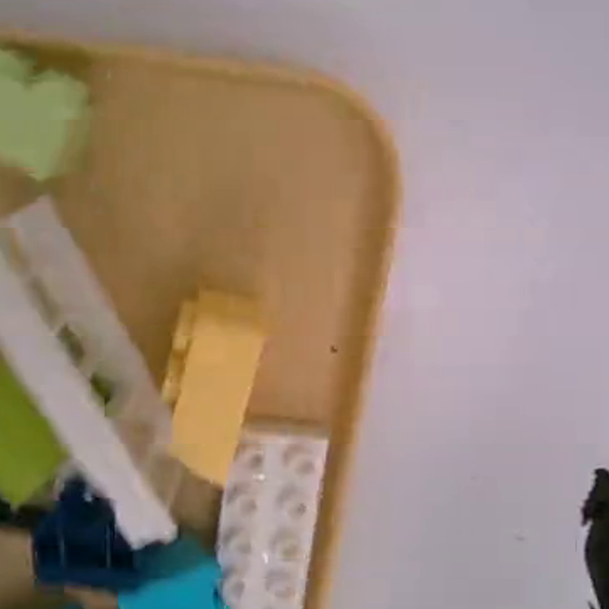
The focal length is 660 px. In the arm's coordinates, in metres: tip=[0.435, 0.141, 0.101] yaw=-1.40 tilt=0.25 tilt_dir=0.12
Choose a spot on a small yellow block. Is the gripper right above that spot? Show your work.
Small yellow block: pixel (221, 328)
Spot straight below the gripper: (266, 347)
Gap right in the picture: about -0.012 m
Gap up in the picture: about 0.006 m
Picture right, in the arm's axes = (cos(yaw), sin(yaw)) = (cos(-1.40), sin(-1.40)) = (0.170, -0.985)
Picture up, in the arm's axes = (-sin(yaw), cos(yaw)) = (0.985, 0.170)
Move = gap right * picture right + gap up * picture up = -0.012 * (0.170, -0.985) + 0.006 * (0.985, 0.170) = (0.004, 0.013) m
Target = tip + move = (0.435, 0.141) + (0.004, 0.013) = (0.439, 0.154) m
Distance to move = sqrt(0.004^2 + 0.013^2) = 0.014 m
Lined up (within 0.02 m)? 0.014 < 0.02, so yes
